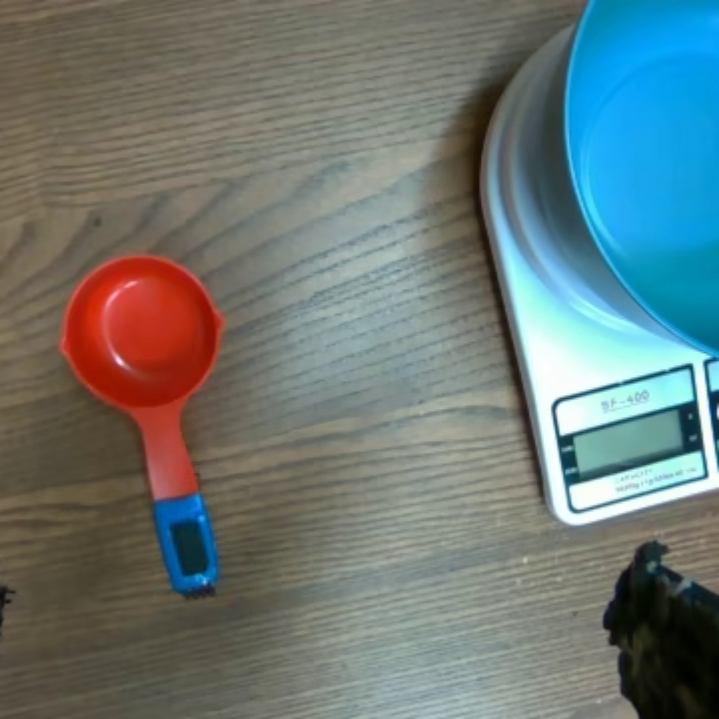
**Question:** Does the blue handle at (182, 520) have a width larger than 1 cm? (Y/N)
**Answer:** Y.

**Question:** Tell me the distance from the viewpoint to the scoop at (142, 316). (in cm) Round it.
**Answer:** 29 cm, roughly.

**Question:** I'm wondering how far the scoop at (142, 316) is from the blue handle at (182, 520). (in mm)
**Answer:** About 92 mm.

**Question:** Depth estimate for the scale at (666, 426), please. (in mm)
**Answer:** Approximately 293 mm.

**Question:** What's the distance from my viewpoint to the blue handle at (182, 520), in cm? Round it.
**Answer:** Estimated at 28 cm.

